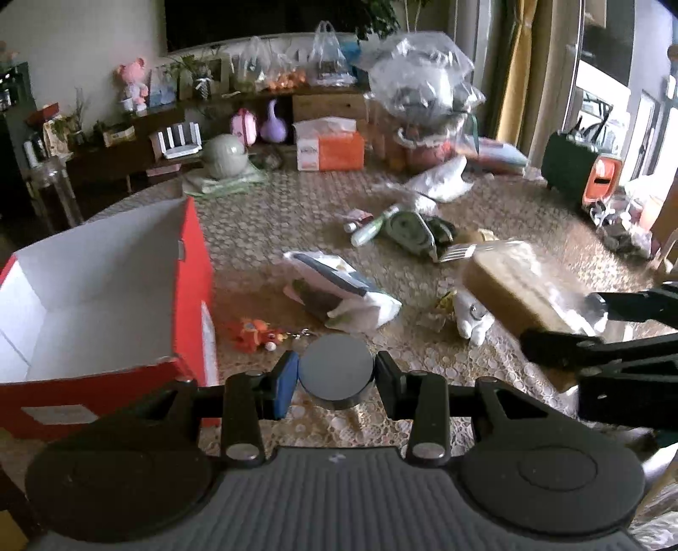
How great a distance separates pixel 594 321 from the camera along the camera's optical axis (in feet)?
0.480

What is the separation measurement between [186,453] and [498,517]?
62 millimetres

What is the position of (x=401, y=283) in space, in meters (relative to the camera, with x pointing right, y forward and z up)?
(0.076, 0.372, -0.001)

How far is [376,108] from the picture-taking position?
566 millimetres

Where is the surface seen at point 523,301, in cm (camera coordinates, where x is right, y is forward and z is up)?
(10.2, 15.3, -1.1)

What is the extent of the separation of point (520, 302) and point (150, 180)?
2169 mm

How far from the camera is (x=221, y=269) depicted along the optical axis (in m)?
0.387

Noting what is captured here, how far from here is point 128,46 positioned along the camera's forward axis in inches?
50.07

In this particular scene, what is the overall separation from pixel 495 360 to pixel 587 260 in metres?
0.325

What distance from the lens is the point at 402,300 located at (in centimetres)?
35.1

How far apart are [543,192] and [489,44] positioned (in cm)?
133.5

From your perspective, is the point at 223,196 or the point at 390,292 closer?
the point at 390,292

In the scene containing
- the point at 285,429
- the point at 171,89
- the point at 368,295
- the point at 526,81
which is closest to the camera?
the point at 285,429

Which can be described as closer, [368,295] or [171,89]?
[368,295]

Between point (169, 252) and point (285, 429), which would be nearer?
point (285, 429)

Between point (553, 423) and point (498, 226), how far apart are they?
1.597 feet

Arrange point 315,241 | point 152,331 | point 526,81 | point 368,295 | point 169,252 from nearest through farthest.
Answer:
point 368,295
point 152,331
point 169,252
point 315,241
point 526,81

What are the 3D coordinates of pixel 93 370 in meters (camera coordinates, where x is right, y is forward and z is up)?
(-0.263, 0.260, -0.095)

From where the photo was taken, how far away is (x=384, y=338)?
0.310m

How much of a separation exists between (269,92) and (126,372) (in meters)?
1.734

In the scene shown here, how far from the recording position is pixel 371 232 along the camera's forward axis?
1.404 ft

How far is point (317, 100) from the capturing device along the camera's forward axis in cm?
150.0

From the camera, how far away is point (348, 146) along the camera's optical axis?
22.73 inches
